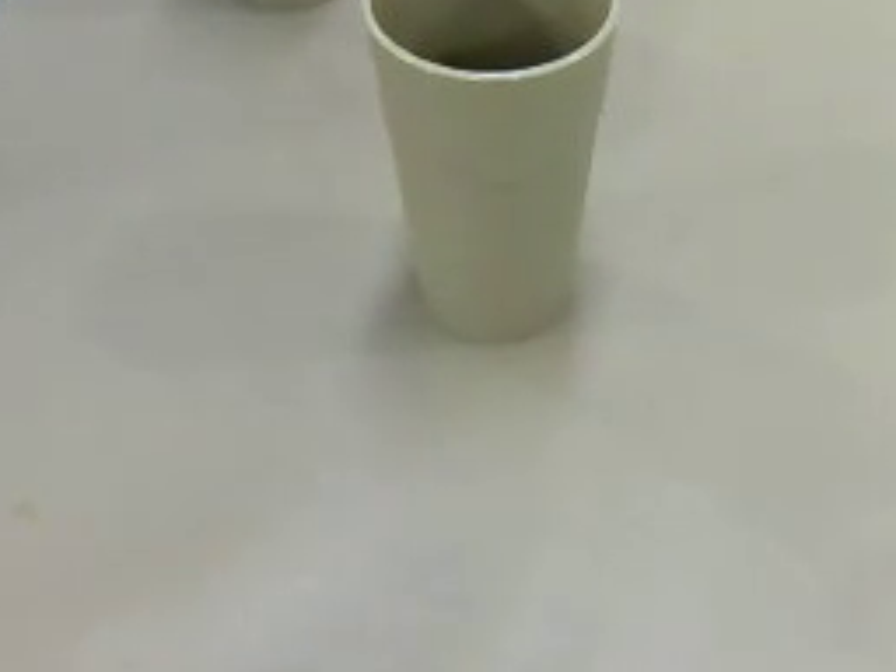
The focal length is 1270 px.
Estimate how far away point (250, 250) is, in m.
0.57
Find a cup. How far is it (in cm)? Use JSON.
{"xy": [488, 12], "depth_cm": 46.8}
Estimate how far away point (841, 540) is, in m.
0.47
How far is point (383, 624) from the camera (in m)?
0.46
